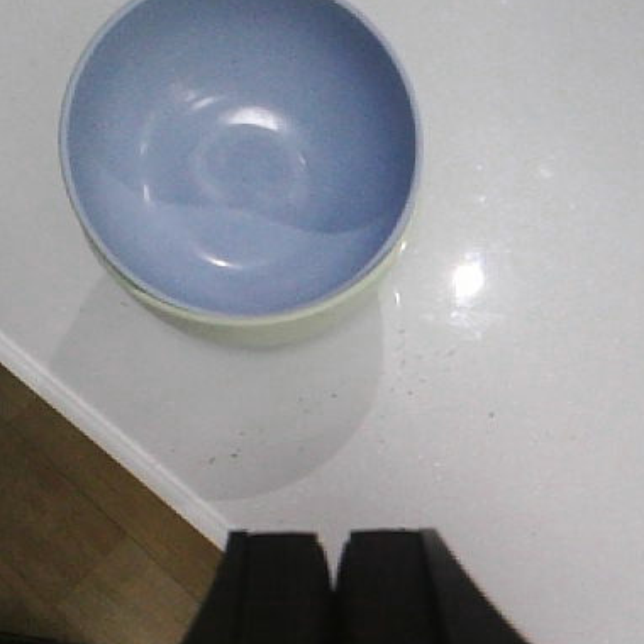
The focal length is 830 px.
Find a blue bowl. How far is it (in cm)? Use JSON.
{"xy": [239, 126], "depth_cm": 36.7}
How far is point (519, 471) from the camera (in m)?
0.33
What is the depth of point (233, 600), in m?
0.10
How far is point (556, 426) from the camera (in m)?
0.34
